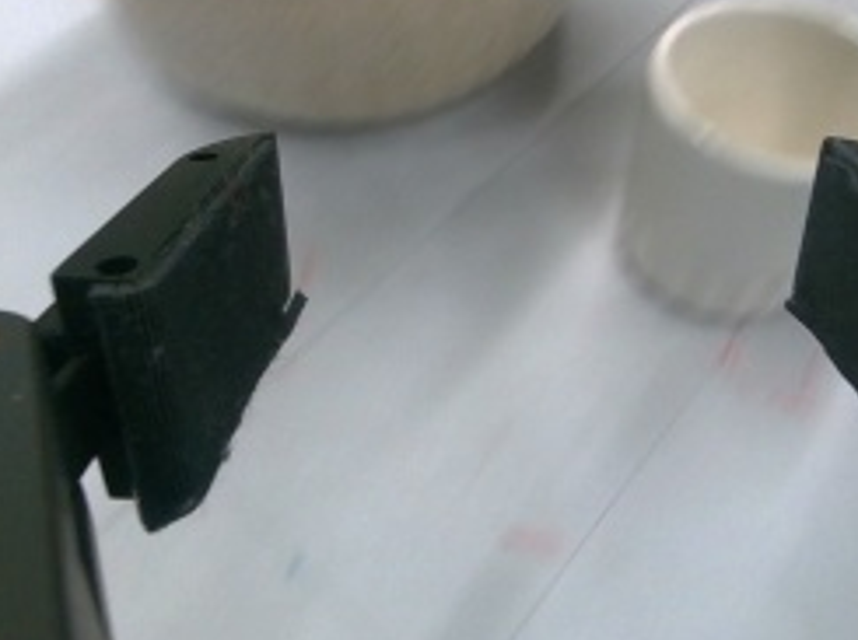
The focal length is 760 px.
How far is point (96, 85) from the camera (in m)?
0.277
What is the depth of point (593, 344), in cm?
22.1
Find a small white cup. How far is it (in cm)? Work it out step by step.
Pixel: (779, 75)
Edge pixels: (640, 276), (841, 11)
Span in the image = √((841 − 640)² + (276 − 11)²) = 333 px
Real span ≈ 8.9 cm
Depth = focal length × real span ÷ span in the image = 760 × 8.9 ÷ 333 = 20.3 cm
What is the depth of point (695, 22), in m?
0.196
